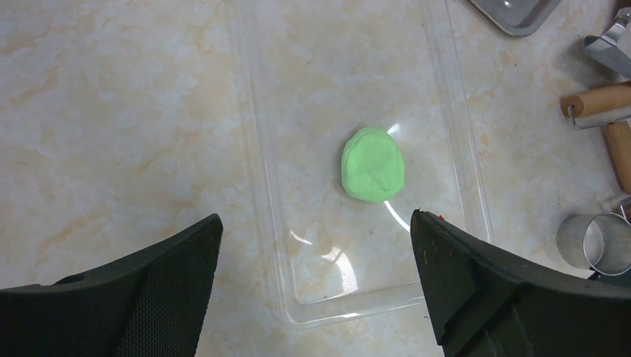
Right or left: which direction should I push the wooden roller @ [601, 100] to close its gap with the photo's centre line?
left
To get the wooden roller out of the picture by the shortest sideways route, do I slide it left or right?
right
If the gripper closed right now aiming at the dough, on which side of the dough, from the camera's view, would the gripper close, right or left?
left
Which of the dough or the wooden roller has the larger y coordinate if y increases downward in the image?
the dough
